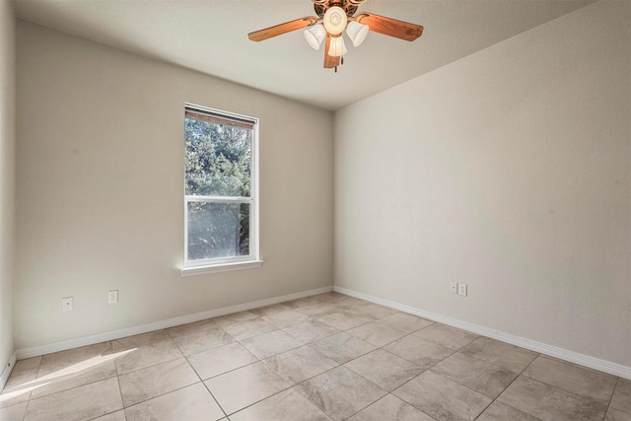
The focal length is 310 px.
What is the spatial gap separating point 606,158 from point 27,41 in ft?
13.9

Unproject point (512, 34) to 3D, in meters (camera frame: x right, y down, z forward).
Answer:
(1.57, -1.41, 2.47)

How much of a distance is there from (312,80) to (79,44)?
2.02 meters

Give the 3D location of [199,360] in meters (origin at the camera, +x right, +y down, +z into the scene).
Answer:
(-0.84, 1.09, 2.25)

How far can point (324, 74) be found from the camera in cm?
313

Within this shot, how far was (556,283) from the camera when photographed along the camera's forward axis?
2.32 meters

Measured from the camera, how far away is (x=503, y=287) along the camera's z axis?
2.61m

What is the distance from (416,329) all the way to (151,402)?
2166 mm

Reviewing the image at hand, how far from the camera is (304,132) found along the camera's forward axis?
3.96 m

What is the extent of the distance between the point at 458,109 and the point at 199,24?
7.66 feet

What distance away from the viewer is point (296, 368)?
2.15 m

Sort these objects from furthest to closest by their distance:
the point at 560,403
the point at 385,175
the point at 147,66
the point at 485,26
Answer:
1. the point at 385,175
2. the point at 147,66
3. the point at 485,26
4. the point at 560,403

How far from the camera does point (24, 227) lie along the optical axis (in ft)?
7.47

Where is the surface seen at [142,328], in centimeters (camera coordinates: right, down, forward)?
(-154, 105, 276)

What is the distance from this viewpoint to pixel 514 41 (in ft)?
8.25

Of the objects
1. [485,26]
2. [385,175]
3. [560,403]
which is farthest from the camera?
[385,175]

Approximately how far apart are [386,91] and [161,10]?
2.35 m

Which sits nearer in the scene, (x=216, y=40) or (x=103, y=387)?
(x=103, y=387)

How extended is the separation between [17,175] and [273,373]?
2.33 metres

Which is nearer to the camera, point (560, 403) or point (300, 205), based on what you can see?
point (560, 403)

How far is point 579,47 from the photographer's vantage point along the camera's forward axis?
2.21 metres

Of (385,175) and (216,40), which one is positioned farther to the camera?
(385,175)

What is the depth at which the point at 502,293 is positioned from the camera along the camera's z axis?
2.62m
